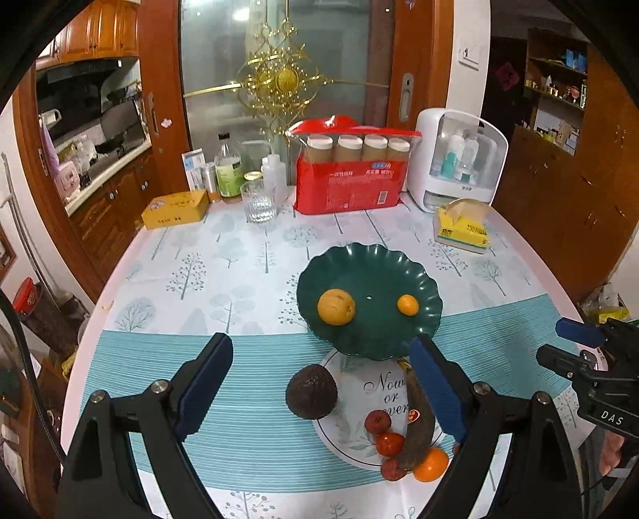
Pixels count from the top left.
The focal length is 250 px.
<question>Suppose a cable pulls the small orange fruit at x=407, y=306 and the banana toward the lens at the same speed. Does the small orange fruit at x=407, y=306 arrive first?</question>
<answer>No</answer>
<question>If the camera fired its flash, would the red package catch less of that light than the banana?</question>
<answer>Yes</answer>
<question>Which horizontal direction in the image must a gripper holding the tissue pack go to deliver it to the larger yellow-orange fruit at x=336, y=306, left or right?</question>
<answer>Left</answer>
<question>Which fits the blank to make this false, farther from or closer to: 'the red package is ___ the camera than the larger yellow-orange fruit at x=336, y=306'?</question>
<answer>Closer to</answer>
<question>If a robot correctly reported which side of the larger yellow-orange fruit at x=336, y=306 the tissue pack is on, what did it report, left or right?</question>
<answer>Right</answer>
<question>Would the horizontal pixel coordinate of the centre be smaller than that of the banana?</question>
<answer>Yes</answer>
